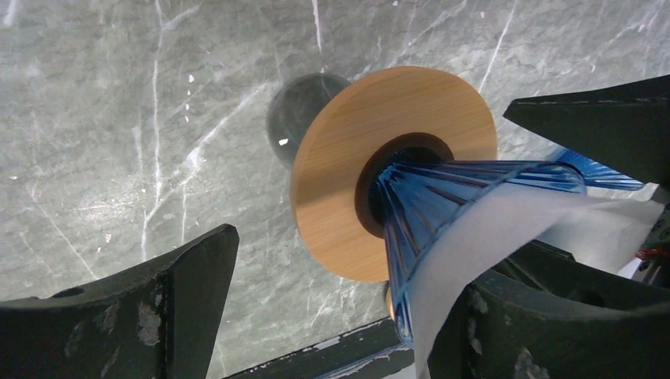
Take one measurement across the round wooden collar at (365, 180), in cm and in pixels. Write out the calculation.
Physical span: about 11.1 cm
Opposite edges: (306, 246), (459, 78)
Span in the image = sqrt((459 - 306)^2 + (246 - 78)^2) = 227 px
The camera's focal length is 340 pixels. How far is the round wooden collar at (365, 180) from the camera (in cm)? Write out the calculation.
Depth = focal length * physical span / span in the image = 340 * 11.1 / 227 = 16.6 cm
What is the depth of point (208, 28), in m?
0.238
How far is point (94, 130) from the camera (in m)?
0.238
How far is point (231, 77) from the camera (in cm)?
25.7
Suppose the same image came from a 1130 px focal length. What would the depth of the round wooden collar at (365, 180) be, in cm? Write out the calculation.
Depth = focal length * physical span / span in the image = 1130 * 11.1 / 227 = 55.3 cm
